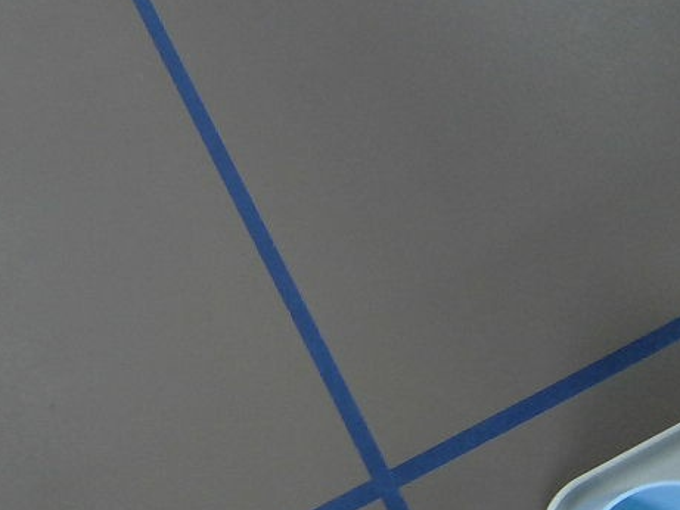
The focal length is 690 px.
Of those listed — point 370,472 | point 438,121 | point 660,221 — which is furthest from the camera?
point 438,121

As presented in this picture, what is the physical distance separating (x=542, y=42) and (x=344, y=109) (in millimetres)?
119

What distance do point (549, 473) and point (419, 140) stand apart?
0.191 meters

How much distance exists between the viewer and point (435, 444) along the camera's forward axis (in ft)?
1.130

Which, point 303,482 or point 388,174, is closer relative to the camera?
point 303,482

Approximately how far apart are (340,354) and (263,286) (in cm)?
5.7

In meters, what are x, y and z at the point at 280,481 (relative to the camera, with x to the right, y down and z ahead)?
(-0.030, 0.116, 0.346)

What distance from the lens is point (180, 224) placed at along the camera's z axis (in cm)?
39.2

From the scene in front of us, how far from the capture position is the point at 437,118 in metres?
0.395

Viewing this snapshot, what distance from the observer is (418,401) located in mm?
351

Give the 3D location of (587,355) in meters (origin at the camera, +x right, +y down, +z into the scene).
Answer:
(0.126, 0.051, 0.350)

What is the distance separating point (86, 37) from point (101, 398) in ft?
0.744

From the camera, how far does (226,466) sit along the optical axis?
351mm

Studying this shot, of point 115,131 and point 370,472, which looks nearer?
point 370,472

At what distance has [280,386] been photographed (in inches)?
14.18

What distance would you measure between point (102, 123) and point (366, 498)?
267 mm

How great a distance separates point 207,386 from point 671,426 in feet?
0.774

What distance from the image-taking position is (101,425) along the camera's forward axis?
0.363 meters

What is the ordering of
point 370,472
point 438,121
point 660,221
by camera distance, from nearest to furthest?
point 370,472
point 660,221
point 438,121

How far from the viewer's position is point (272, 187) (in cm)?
39.4

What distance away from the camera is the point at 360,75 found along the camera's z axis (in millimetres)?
408

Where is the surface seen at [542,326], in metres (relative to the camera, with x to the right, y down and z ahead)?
(0.104, 0.037, 0.356)

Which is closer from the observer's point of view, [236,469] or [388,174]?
[236,469]
